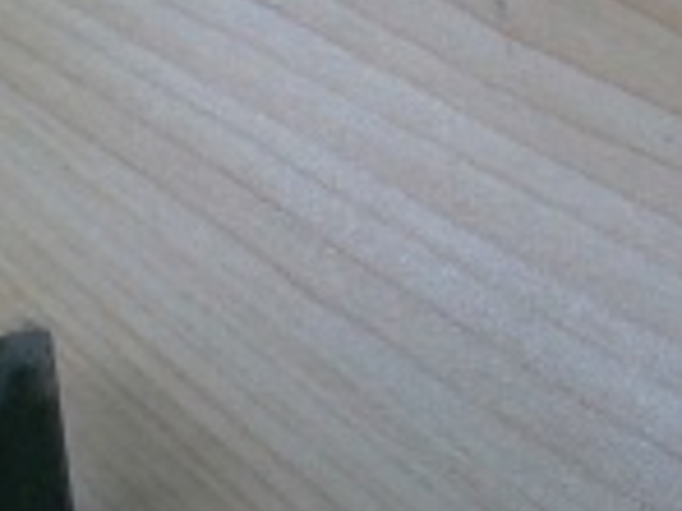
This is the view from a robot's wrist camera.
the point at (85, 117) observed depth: 14.7 cm.
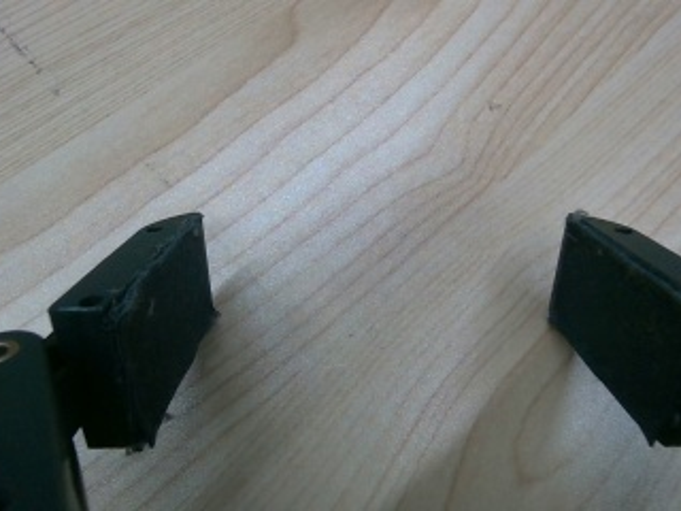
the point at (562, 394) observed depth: 10.4 cm.
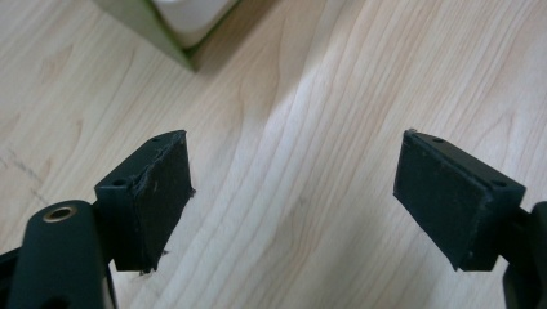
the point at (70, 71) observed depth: 20.7 cm.
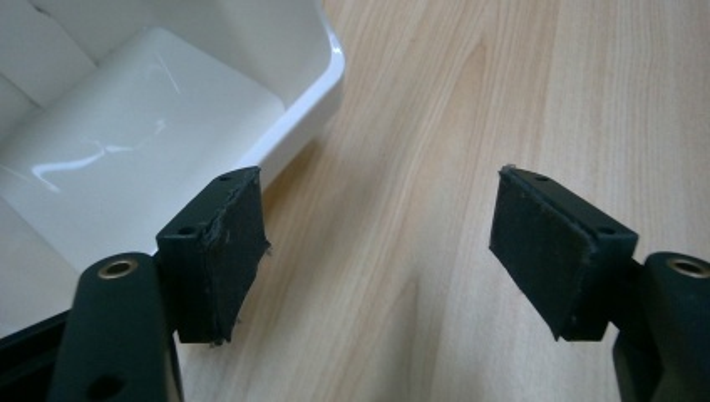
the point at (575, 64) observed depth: 19.8 cm.
